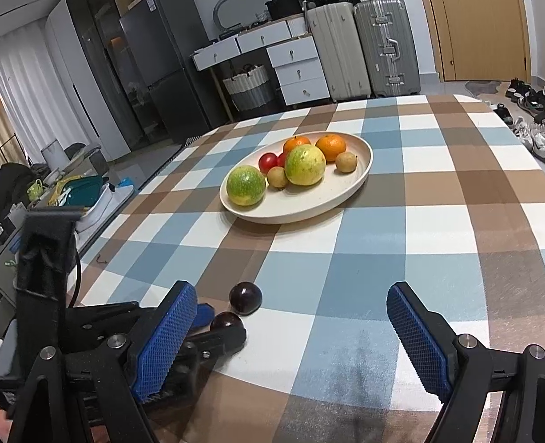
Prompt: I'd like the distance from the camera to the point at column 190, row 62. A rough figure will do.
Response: 196cm

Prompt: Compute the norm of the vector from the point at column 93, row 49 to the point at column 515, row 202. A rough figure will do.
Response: 345cm

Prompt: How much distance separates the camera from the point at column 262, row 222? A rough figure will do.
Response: 29cm

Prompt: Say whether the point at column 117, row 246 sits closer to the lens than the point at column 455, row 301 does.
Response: no

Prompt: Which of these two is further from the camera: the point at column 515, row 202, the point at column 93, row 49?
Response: the point at column 93, row 49

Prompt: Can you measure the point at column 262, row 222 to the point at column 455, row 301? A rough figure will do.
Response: 20cm

